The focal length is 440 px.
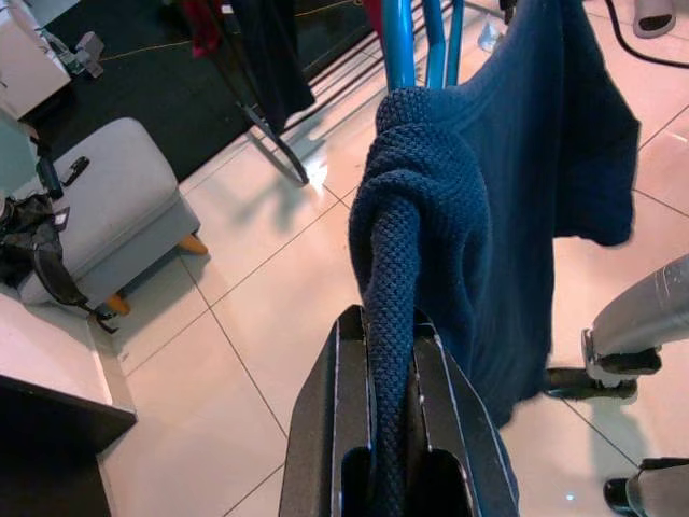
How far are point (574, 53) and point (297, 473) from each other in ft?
0.846

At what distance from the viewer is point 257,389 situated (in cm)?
119.3

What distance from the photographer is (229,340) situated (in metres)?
1.302

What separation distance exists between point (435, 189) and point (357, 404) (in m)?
0.042

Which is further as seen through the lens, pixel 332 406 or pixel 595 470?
pixel 595 470

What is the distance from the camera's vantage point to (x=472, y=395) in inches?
2.91

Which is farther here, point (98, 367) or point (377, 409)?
point (98, 367)

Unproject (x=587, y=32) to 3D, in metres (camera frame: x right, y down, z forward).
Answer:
(0.128, -0.120, 0.232)

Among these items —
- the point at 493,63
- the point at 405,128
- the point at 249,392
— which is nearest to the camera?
the point at 405,128

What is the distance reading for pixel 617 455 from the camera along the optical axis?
0.876 meters

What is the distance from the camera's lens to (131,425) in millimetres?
1258

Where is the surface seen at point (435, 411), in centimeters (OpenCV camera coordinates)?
(1.4, 2.4, 6.9)

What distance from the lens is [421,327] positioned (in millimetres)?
84

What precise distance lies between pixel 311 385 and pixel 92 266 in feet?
4.410

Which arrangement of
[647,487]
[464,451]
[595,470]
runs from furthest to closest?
[595,470] → [647,487] → [464,451]

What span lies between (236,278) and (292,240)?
0.716ft

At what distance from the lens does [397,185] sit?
0.276 feet

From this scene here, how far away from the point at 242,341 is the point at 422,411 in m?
1.279

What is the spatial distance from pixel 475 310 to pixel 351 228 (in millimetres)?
45

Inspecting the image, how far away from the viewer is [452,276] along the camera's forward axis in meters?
0.095

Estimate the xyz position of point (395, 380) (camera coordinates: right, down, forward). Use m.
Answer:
(0.008, 0.021, 0.076)

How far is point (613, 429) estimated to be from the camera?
0.900 meters
